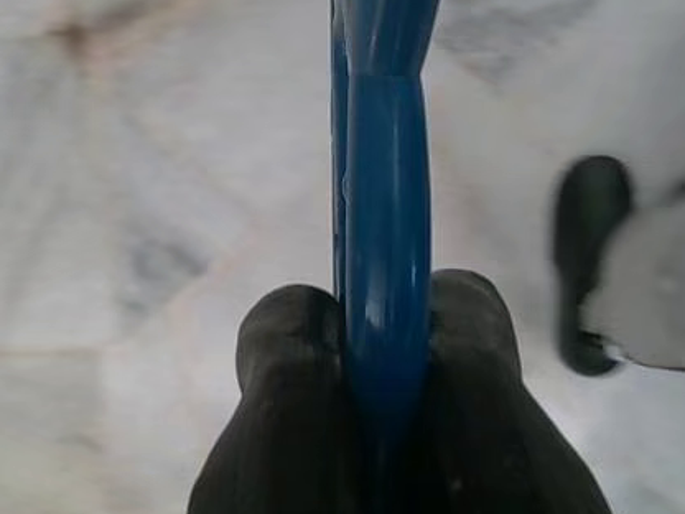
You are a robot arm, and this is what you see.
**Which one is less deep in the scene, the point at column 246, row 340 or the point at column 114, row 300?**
Should be the point at column 246, row 340.

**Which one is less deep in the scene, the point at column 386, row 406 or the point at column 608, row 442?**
Should be the point at column 386, row 406.

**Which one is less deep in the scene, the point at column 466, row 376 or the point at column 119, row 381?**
Should be the point at column 466, row 376.

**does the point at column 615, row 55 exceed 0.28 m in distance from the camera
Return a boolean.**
True

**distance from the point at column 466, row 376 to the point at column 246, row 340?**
That's roughly 0.029 m.

